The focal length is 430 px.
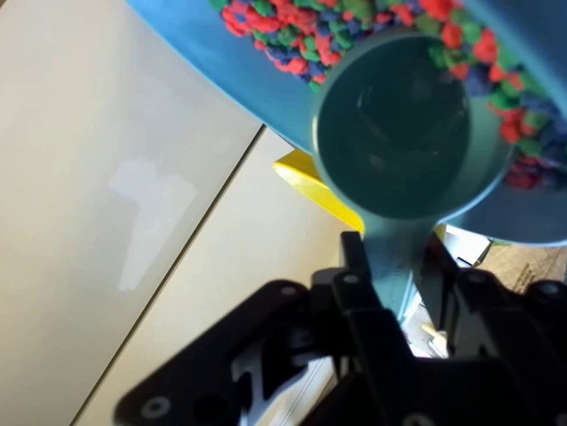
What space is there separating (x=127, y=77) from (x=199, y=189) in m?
0.516

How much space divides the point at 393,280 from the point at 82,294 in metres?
1.860

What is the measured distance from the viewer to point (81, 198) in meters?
1.708

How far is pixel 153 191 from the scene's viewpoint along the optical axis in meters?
1.822

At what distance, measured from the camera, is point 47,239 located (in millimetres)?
1695

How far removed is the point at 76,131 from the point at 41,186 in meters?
0.238

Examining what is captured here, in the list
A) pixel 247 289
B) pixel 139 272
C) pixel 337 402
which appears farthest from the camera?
pixel 247 289

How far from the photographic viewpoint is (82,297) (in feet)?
5.880

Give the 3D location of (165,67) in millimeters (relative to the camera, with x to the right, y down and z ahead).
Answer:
(-465, -572, 1745)

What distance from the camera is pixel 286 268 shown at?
2087 millimetres

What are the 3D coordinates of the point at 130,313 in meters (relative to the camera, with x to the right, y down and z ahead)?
(-0.650, 0.430, 1.891)

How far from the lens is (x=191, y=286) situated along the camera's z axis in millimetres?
1968

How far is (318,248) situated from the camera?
212.1 cm

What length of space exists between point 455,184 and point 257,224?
189.0cm

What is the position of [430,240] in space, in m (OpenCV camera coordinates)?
(0.053, 0.010, 0.152)

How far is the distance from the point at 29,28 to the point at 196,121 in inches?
25.09

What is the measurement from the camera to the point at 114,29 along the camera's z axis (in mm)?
1644

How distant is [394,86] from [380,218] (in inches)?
1.67

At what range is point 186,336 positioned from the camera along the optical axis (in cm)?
199.7

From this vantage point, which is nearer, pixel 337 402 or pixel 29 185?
pixel 337 402

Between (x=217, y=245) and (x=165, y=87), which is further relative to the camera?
(x=217, y=245)

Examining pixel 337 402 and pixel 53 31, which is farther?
pixel 53 31

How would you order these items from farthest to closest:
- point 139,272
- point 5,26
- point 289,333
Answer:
point 139,272, point 5,26, point 289,333
